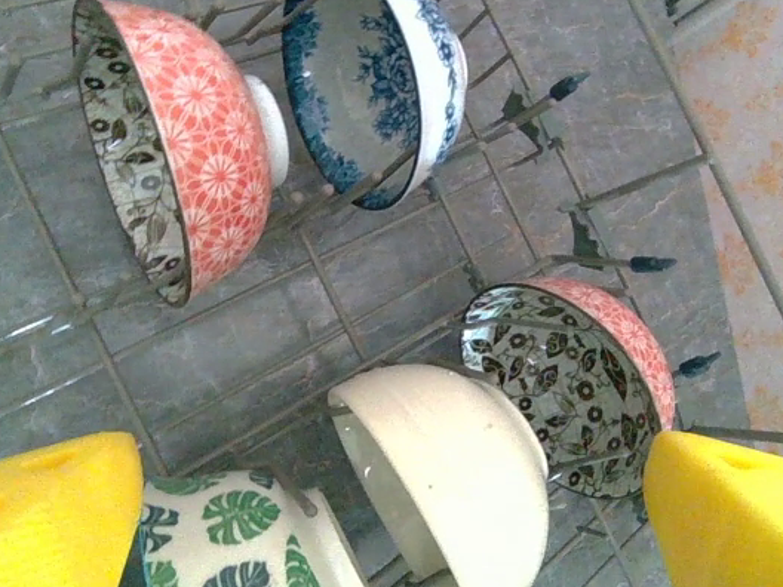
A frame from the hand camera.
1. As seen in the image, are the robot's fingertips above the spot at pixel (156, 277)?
No.
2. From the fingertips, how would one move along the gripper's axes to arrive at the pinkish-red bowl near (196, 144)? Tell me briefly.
That's 0.061 meters left, 0.021 meters up and 0.106 meters forward.
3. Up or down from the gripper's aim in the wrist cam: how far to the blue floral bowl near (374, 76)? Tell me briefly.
It's 0.016 meters up.
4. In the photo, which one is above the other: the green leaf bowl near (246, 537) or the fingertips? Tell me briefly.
In the photo, the fingertips are above the green leaf bowl near (246, 537).
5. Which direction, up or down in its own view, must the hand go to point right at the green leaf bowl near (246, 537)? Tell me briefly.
Shift down.
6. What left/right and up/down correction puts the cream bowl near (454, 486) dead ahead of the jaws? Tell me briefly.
That's 0.021 meters right and 0.092 meters down.
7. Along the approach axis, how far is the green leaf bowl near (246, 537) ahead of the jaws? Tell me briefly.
Still 0.061 meters.
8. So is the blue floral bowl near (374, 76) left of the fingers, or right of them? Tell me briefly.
Confirmed: left.
